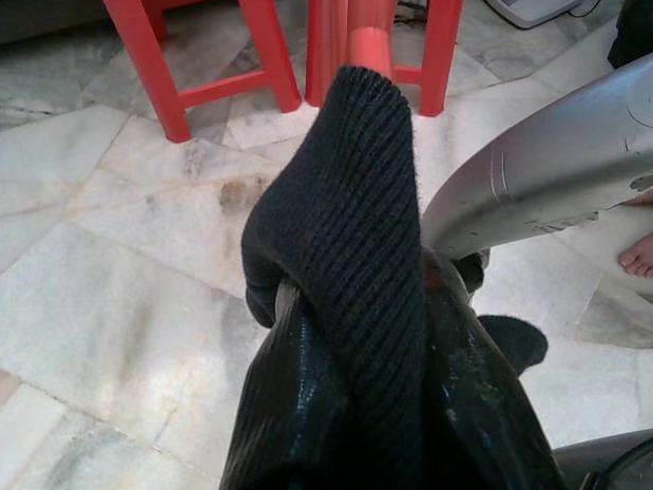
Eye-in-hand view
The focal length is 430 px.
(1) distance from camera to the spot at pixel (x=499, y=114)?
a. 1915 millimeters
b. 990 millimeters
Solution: b. 990 millimeters
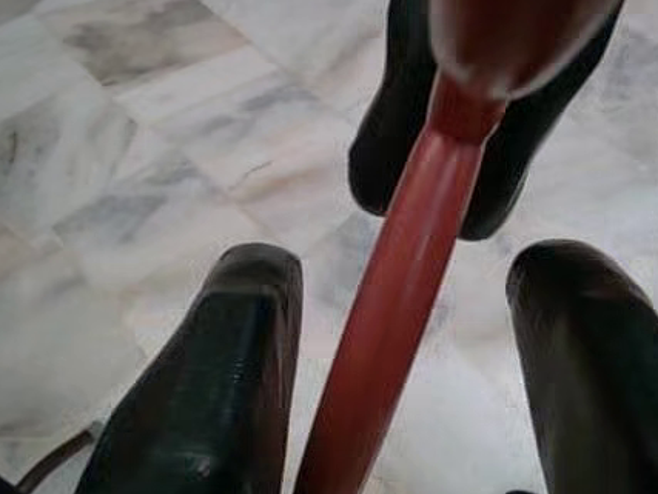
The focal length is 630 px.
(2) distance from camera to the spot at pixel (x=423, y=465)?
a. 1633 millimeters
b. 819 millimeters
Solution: b. 819 millimeters
